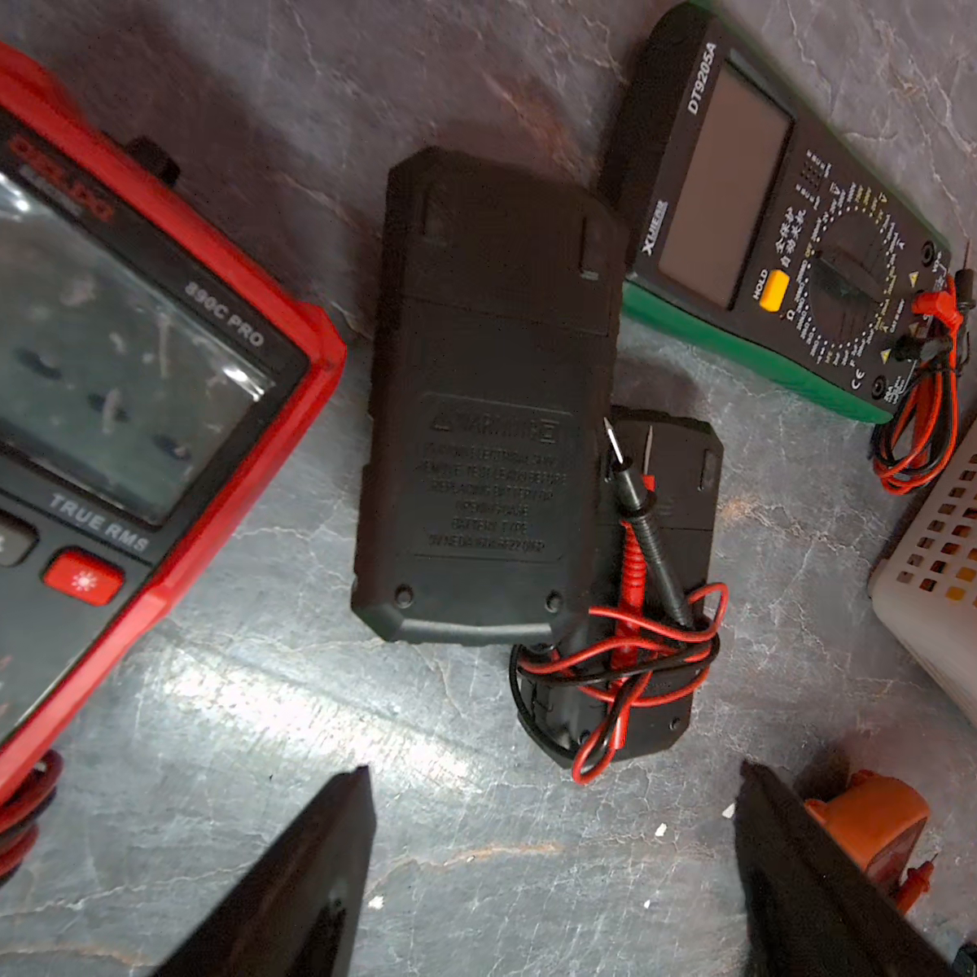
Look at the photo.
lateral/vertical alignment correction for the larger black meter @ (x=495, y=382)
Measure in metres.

left 0.015, up 0.046

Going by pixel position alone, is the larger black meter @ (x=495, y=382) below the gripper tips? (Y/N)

N

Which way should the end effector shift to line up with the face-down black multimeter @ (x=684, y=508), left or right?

right

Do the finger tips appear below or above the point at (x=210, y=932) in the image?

above

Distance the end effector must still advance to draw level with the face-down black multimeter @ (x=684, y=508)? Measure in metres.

0.110

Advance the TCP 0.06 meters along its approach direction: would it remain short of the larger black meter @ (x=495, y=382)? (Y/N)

Y

